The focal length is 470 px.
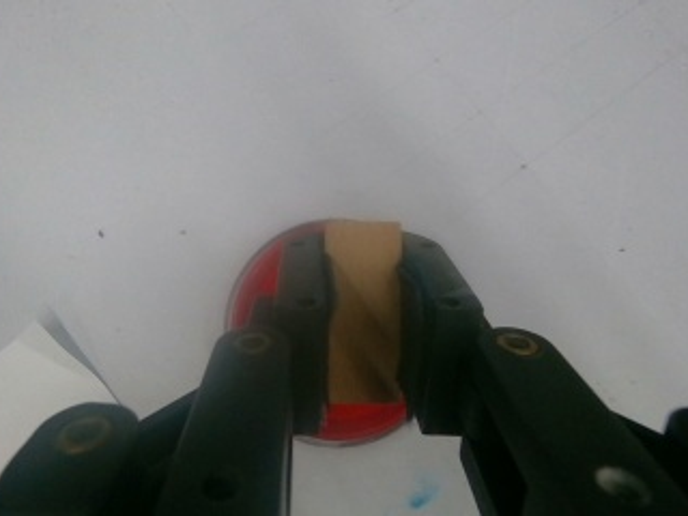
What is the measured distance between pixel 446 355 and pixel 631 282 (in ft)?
0.519

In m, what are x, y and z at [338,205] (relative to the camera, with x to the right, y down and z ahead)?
(-0.002, -0.021, 0.189)

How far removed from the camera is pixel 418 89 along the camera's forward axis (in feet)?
0.670

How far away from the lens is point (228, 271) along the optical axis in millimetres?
178

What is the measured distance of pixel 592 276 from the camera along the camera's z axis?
19.8cm

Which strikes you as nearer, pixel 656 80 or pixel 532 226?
pixel 532 226

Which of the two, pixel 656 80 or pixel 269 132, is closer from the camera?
pixel 269 132

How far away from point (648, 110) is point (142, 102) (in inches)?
8.74

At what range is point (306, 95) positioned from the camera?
7.75 inches

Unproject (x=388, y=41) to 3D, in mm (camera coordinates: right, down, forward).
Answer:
(19, -96, 207)

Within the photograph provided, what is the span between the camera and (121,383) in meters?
0.165

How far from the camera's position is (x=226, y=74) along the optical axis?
0.194 metres

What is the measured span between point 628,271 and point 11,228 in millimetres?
248

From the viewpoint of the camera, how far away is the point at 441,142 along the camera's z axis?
201 millimetres

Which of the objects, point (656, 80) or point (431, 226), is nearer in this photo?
point (431, 226)

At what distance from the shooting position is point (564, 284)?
195 millimetres

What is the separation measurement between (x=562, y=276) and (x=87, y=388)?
189 millimetres

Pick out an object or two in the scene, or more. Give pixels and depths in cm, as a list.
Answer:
- tan block (362, 312): 9.4 cm
- red dish (263, 282): 16.6 cm
